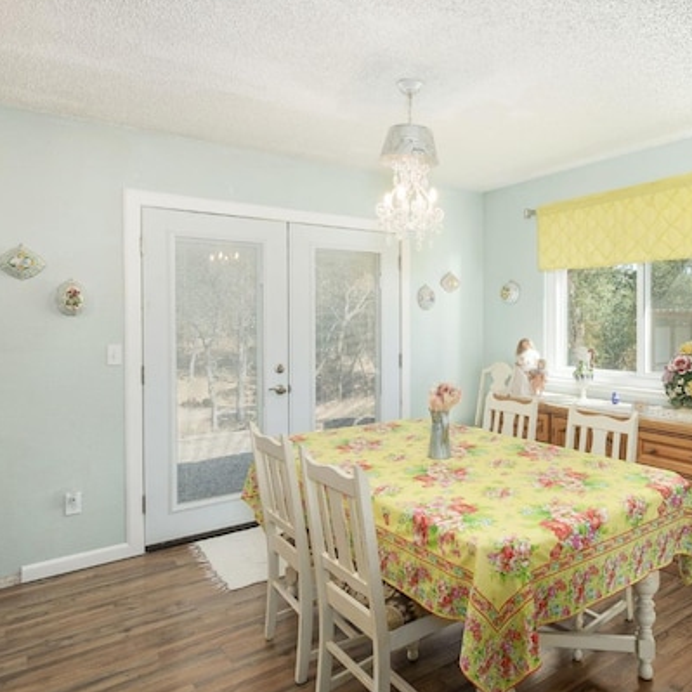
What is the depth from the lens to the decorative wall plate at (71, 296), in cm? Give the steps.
Edges: (69, 280), (69, 316)
Physical size parallel to the image plane ≈ 19.7 cm
Size in pixels = 316 - 280 = 36 px
Focal length ≈ 590 px
Depth = focal length · physical size / size in pixels = 590 · 19.7 / 36 = 322.9 cm
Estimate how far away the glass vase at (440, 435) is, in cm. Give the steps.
Edges: (440, 410), (440, 460)
Physical size parallel to the image plane ≈ 21.3 cm
Size in pixels = 460 - 410 = 50 px
Depth = focal length · physical size / size in pixels = 590 · 21.3 / 50 = 251.3 cm
